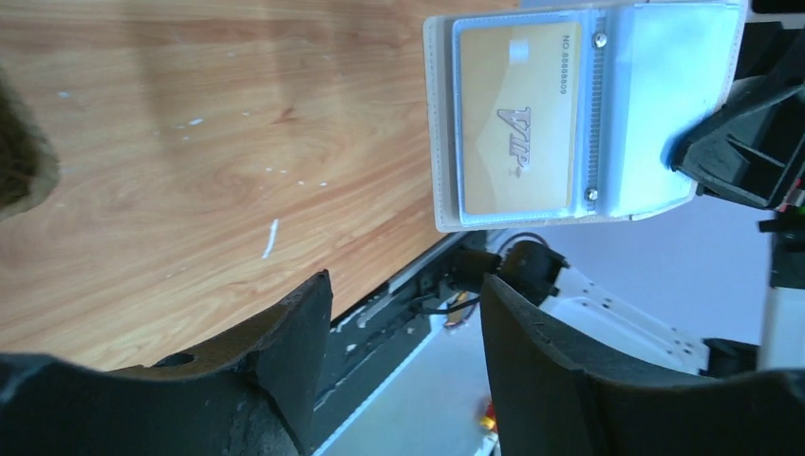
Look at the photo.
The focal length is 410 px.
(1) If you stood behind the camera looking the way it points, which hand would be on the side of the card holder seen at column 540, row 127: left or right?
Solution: right
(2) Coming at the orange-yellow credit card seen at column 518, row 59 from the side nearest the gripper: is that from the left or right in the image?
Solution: left
